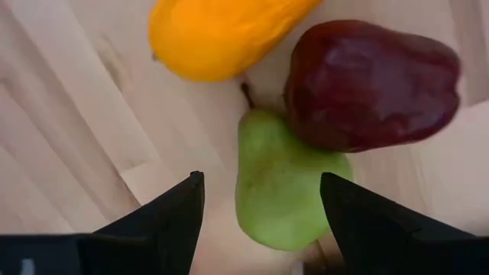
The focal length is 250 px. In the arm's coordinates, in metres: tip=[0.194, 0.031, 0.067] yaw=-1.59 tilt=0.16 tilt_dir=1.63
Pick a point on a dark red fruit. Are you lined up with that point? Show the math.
Dark red fruit: pixel (373, 82)
Where the gripper would land: (270, 152)
Error right in the image ≈ 0.043 m
Error up in the image ≈ 0.042 m
Image right, in the arm's axes = (cos(yaw), sin(yaw)) = (cos(-1.59), sin(-1.59)) = (-0.019, -1.000)
Image up, in the arm's axes = (-sin(yaw), cos(yaw)) = (1.000, -0.019)
Move = error right × image right + error up × image up = 0.043 × (-0.019, -1.000) + 0.042 × (1.000, -0.019) = (0.041, -0.044) m
Goal = tip + move = (0.194, 0.031) + (0.041, -0.044) = (0.235, -0.013) m
Distance to move = √(0.041² + (-0.044)²) = 0.060 m
Lined up (within 0.02 m)? 0.060 ≥ 0.02, so no
